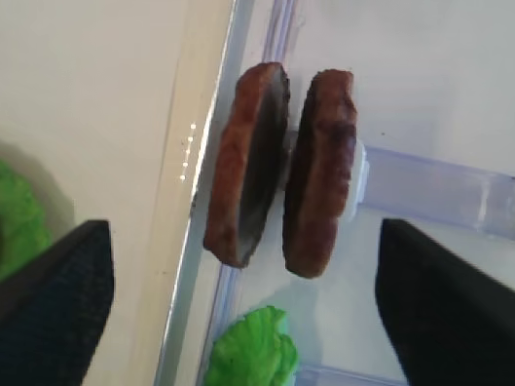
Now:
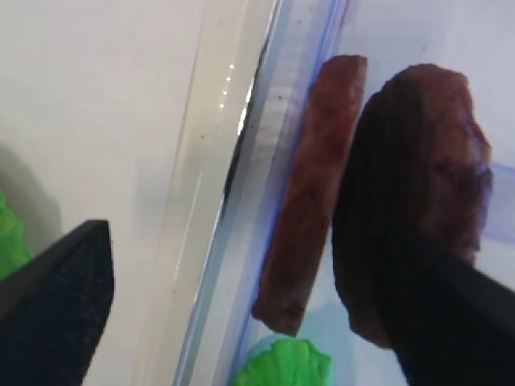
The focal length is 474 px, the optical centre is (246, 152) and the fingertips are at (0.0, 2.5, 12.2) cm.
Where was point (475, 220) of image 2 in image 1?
[343, 158]
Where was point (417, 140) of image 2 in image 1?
[313, 115]
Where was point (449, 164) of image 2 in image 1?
[324, 122]
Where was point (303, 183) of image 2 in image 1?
[228, 139]
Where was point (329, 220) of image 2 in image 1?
[246, 163]
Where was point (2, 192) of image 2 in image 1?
[30, 188]
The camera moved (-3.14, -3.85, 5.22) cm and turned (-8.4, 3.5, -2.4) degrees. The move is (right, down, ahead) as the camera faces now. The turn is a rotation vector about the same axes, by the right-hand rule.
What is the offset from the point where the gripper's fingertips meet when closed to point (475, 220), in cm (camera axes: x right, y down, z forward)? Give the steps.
Same point in image 1: (343, 158)
Lens distortion: small
Without the rotation = (343, 158) rotated by (8.4, -3.5, 2.4) degrees = (315, 92)
Disparity in x = 315 - 475 = -160 px
Pixels from centre = 315 - 246 = 69 px
Depth = (focal length · move right - pixels from centre · move ahead) / disparity = (474 · (-3.14) - 69 · 5.22) / (-160) = (-1488.36 - 360.18) / (-160) = -1848.54 / (-160) = 11.6 cm
Right of the camera = (x - centre x) · depth / focal length = (475 - 246) · 11.6 / 474 = 5.6 cm
Down from the camera = (y - centre y) · depth / focal length = (220 - 152) · 11.6 / 474 = 1.7 cm
Offset = (right, down, depth) - fingertips = (5.6, 1.7, 11.6) - (0.0, 2.5, 12.2) = (5.6, -0.8, -0.6) cm
Between the fingers? no
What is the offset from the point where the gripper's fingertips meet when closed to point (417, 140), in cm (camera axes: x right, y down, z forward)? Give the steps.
Same point in image 1: (313, 115)
Lens distortion: small
Without the rotation = (313, 115) rotated by (8.4, -3.5, 2.4) degrees = (288, 47)
Disparity in x = 288 - 417 = -129 px
Pixels from centre = 288 - 246 = 42 px
Depth = (focal length · move right - pixels from centre · move ahead) / disparity = (474 · (-3.14) - 42 · 5.22) / (-129) = (-1488.36 - 219.24) / (-129) = -1707.6 / (-129) = 13.2 cm
Right of the camera = (x - centre x) · depth / focal length = (417 - 246) · 13.2 / 474 = 4.8 cm
Down from the camera = (y - centre y) · depth / focal length = (140 - 152) · 13.2 / 474 = -0.3 cm
Offset = (right, down, depth) - fingertips = (4.8, -0.3, 13.2) - (0.0, 2.5, 12.2) = (4.8, -2.8, 1.0) cm
Between the fingers? no
